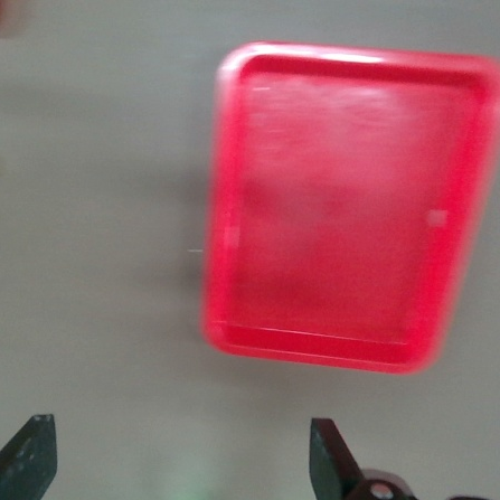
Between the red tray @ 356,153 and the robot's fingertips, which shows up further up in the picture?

the red tray @ 356,153

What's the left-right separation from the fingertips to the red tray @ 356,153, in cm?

15.8 right

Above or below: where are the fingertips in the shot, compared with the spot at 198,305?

below

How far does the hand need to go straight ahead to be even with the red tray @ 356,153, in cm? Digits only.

29.8

